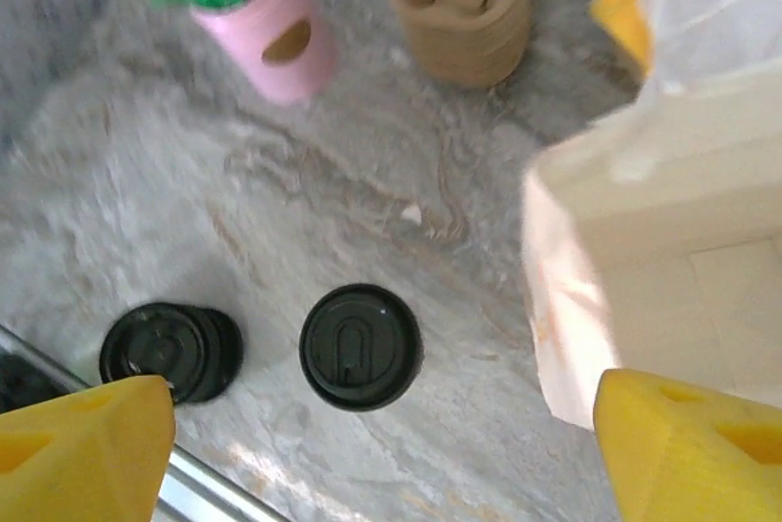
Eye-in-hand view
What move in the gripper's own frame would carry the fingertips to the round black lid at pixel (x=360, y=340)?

1.3 cm to the left, then 16.8 cm down, then 21.6 cm forward

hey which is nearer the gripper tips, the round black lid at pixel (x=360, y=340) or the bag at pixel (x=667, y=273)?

the round black lid

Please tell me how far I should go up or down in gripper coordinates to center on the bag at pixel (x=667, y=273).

17.1 cm down

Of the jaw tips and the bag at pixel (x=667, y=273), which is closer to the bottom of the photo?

the jaw tips

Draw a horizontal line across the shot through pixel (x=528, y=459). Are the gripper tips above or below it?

above

